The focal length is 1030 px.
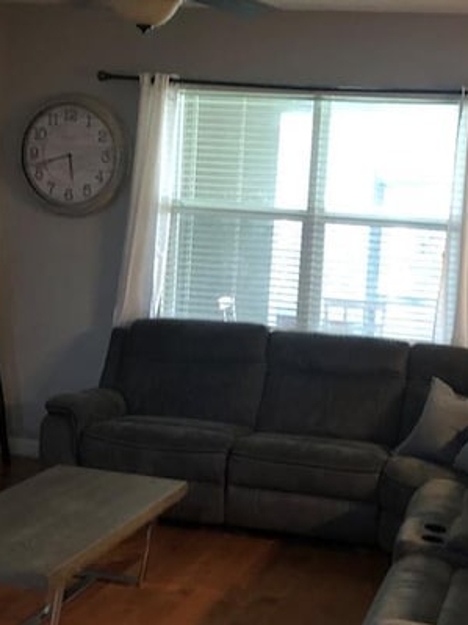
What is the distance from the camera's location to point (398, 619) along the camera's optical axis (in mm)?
2880

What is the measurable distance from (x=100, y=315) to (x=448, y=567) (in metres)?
3.12

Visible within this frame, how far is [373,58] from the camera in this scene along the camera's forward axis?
5464 millimetres

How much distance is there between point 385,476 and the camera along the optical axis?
184 inches

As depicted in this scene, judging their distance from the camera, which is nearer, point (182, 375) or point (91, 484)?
point (91, 484)

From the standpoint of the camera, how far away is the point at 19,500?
387 cm

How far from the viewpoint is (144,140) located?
5.70 m

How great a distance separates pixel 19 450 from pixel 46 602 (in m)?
2.56

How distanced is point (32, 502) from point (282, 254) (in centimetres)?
234

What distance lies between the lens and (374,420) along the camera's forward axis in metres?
5.19

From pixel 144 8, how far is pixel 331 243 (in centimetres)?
251

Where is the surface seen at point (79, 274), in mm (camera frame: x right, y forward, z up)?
(-903, 6083, 219)

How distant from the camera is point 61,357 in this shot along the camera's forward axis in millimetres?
6160

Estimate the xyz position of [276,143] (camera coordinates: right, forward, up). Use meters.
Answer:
(0.23, 5.66, 0.93)

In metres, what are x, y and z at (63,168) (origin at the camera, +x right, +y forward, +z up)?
(-0.98, 6.00, 0.83)

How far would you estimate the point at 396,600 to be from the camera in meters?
3.10

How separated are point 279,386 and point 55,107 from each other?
6.82 feet

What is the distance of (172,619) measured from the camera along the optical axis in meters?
3.93

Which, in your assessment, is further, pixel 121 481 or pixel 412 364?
pixel 412 364

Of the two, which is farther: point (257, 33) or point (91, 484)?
point (257, 33)

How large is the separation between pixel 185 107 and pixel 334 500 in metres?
2.37
